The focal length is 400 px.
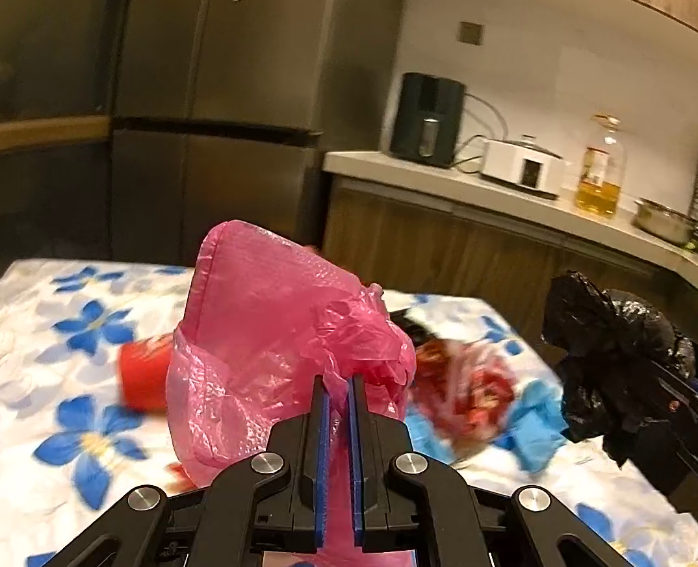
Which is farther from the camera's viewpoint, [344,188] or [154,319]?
[344,188]

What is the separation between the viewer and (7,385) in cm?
23.0

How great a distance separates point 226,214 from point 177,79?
41.5 centimetres

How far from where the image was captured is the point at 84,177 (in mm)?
1067

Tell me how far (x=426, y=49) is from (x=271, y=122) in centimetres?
82.0

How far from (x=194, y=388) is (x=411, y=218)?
902 millimetres

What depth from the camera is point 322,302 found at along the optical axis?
0.142 metres

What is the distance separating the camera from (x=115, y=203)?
1114mm

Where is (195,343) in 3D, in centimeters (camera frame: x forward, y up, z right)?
(14.0, -2.3, -5.7)

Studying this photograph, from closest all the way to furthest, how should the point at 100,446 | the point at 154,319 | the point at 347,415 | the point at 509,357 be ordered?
the point at 347,415 → the point at 100,446 → the point at 154,319 → the point at 509,357

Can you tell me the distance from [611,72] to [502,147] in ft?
2.169

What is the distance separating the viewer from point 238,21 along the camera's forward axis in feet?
2.630

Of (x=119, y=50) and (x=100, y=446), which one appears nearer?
(x=100, y=446)

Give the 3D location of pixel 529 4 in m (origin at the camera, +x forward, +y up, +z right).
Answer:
(1.106, 1.057, 0.690)

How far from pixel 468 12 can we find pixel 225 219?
46.70 inches

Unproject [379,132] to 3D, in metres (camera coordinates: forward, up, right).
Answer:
(1.378, 0.555, 0.115)

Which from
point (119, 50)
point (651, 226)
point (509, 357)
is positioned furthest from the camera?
point (651, 226)

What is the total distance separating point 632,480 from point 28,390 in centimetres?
55.4

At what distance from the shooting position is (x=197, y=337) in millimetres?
140

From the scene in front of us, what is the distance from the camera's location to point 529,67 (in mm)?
1208

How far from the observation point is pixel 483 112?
1306mm

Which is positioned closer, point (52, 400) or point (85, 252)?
point (52, 400)

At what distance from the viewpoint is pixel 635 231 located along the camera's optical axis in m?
0.947
